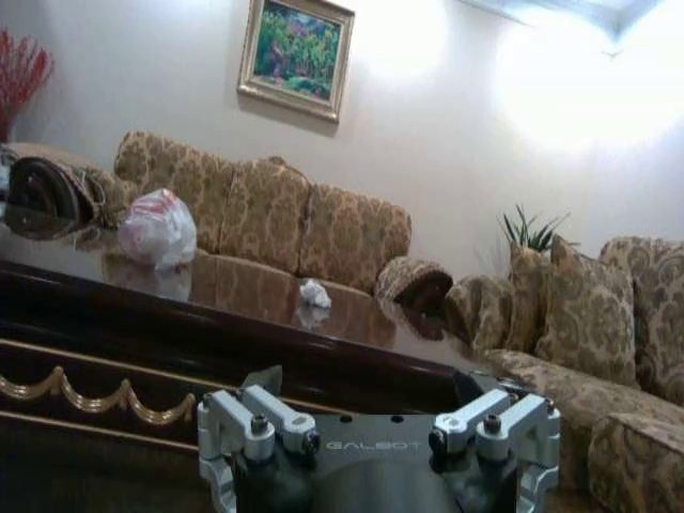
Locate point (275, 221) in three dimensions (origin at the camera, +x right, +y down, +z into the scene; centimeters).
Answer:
(-50.5, -21.4, 246.7)

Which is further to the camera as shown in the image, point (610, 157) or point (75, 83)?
point (610, 157)

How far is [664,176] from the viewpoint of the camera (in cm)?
264.4

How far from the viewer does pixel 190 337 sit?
2.038ft

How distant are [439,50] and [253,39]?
1.525 metres

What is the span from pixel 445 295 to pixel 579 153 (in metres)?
2.082

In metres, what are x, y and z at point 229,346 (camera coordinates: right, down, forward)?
(-0.212, 0.115, 0.627)

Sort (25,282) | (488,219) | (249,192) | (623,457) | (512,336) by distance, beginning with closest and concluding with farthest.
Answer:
(25,282) → (623,457) → (512,336) → (249,192) → (488,219)

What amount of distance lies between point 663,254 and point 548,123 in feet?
5.856

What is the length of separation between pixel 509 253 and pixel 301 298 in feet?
8.060

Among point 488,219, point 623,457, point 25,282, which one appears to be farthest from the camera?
point 488,219

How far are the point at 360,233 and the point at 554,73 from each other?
209.3 cm

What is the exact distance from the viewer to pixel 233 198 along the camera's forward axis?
8.086 feet

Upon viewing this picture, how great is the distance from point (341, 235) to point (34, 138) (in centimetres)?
236.5

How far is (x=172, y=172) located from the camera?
2.400 meters

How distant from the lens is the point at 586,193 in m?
3.090

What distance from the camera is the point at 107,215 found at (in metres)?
1.908

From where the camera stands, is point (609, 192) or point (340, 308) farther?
point (609, 192)

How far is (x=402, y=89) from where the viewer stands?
9.478 feet

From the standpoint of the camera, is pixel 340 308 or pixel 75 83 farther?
pixel 75 83

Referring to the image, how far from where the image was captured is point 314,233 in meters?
2.490

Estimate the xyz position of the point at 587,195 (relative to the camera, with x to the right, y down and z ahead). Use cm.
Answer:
(215.1, -44.7, 309.1)

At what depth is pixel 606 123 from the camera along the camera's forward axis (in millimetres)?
3074
